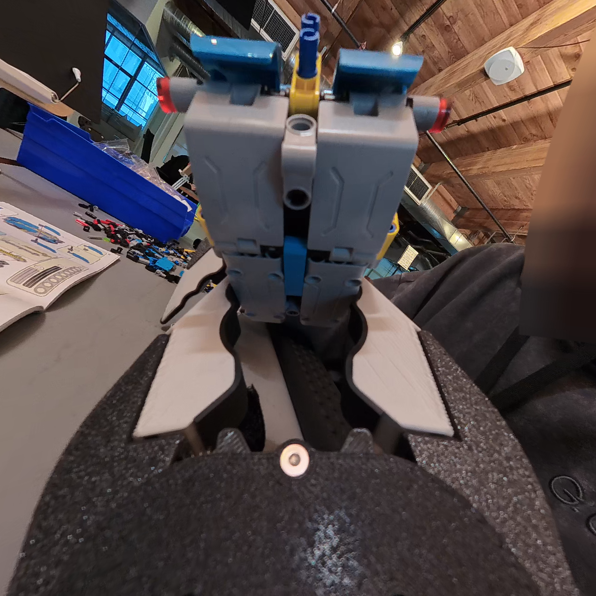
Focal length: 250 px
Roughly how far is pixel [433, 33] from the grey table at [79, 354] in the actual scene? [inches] 152.6 in.
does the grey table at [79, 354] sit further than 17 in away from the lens No.
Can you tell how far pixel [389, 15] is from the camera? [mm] 2580 mm.
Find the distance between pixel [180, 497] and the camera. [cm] 4.6 cm.
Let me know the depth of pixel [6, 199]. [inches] 12.5 in.
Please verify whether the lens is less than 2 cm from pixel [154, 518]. No.
